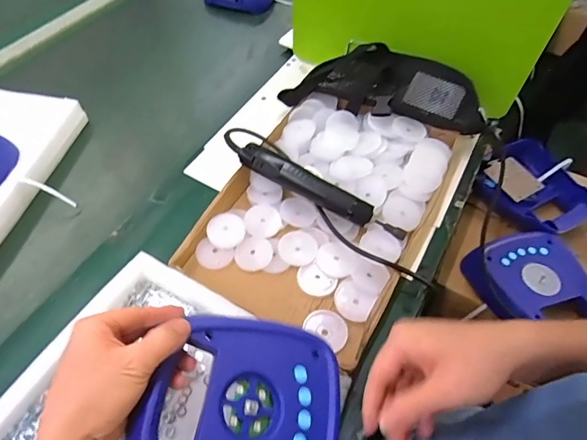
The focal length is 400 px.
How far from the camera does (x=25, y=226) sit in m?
0.554

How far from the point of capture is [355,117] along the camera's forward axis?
2.097ft

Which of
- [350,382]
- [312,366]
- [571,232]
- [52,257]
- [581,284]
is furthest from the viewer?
[571,232]

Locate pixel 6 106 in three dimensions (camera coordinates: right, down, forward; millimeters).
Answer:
(-493, -196, 646)

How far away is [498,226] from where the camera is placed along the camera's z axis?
0.730 m

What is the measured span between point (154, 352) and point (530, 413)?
287 millimetres

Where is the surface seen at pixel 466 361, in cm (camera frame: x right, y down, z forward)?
(13.3, 11.0, 32.4)

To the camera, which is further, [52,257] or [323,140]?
[323,140]

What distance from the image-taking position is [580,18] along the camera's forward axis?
1.633 m

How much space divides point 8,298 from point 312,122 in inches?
19.90

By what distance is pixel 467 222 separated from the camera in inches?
28.64

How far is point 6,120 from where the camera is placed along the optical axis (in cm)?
63.8

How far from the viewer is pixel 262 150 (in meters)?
0.558

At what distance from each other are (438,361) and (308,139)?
15.79 inches

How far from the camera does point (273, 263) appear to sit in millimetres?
524

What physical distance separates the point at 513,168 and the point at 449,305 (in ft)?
1.025

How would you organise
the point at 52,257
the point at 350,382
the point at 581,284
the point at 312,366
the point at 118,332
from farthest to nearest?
the point at 581,284, the point at 52,257, the point at 350,382, the point at 312,366, the point at 118,332

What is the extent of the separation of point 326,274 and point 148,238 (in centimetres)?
25.7

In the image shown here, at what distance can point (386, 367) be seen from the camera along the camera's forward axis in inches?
13.84

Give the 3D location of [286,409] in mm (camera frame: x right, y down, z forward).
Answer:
(-7, 163, 346)

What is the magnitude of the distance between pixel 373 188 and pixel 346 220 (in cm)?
6.5

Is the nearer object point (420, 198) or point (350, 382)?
point (350, 382)

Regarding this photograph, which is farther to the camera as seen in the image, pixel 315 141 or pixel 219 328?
pixel 315 141
